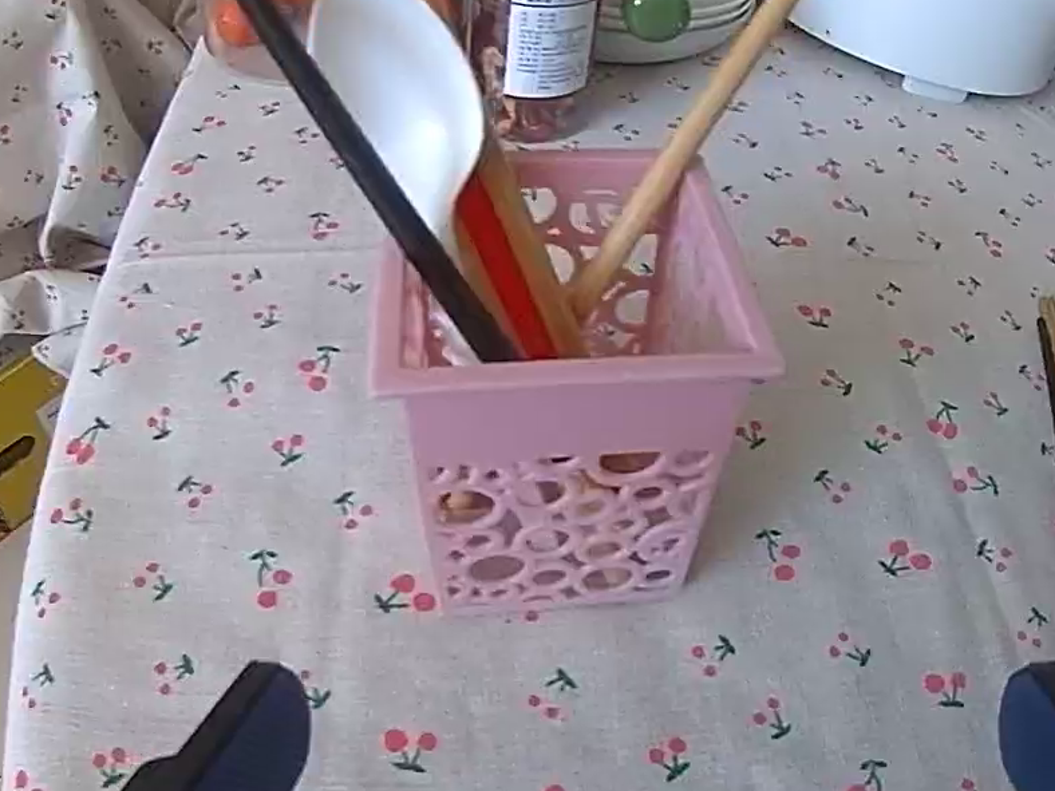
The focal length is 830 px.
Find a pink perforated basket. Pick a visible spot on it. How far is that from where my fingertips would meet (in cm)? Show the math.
Where the fingertips would meet: at (649, 653), depth ≈ 13.1 cm
Pink perforated basket: at (564, 475), depth ≈ 17.4 cm
Forward = object depth − fingertip depth = 17.4 − 13.1 = 4.3 cm
Right of the fingertips ≈ -1.8 cm
Down from the fingertips ≈ -2.7 cm
Total distance = √(forward² + right² + down²) = √(4.3² + (-1.8)² + (-2.7)²) = 5.4 cm
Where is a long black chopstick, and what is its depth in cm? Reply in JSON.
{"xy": [281, 40], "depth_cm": 12.8}
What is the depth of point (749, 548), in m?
0.24
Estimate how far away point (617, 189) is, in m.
0.20
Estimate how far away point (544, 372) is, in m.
0.14
